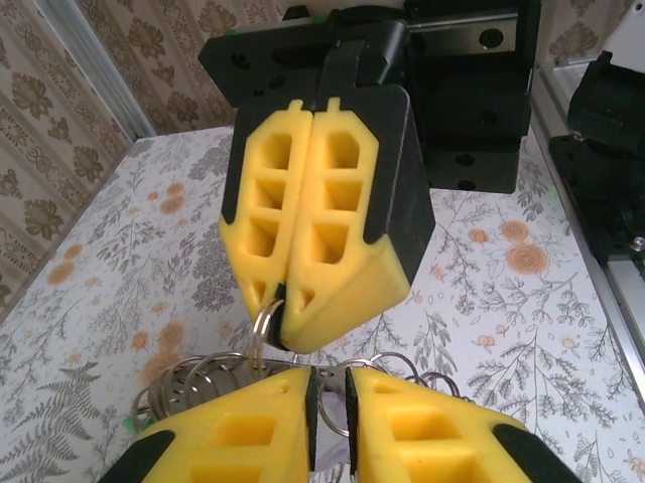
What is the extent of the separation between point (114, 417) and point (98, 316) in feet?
0.481

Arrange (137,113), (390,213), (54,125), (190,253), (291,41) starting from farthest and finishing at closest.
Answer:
1. (137,113)
2. (54,125)
3. (190,253)
4. (291,41)
5. (390,213)

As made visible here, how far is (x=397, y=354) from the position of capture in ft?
1.200

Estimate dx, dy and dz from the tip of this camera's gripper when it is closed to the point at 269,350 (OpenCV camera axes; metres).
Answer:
(-0.059, 0.076, 0.305)

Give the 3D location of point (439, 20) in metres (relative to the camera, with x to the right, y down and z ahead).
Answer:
(0.031, -0.060, 0.106)

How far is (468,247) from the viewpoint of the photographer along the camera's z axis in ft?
1.413

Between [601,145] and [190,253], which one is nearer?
[601,145]

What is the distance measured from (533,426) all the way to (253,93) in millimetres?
318

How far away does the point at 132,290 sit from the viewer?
0.502 m

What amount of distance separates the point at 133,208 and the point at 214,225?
6.71 inches

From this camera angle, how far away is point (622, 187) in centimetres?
40.2

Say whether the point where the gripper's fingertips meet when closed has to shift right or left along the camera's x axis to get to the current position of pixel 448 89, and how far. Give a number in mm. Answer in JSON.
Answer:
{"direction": "right", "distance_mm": 35}

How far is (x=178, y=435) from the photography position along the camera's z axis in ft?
0.209

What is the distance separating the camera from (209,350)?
416 millimetres

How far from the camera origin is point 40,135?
2.066 ft

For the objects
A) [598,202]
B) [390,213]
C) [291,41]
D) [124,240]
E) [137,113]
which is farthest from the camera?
[137,113]

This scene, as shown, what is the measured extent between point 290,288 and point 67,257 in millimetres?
610

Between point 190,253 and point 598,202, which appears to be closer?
point 598,202

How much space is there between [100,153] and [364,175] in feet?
2.632

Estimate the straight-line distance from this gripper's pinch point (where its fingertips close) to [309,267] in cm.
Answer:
2.9

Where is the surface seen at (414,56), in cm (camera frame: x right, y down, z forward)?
(2.5, -5.3, 11.1)

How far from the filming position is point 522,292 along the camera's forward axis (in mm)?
380

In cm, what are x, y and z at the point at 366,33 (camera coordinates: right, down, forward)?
(1.1, -5.5, 10.4)

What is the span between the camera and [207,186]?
621 millimetres

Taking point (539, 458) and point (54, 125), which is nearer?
point (539, 458)

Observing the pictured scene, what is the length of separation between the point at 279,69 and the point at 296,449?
0.107m

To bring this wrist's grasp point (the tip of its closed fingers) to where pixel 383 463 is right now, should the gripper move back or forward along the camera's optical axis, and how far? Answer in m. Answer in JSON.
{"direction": "back", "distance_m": 0.038}
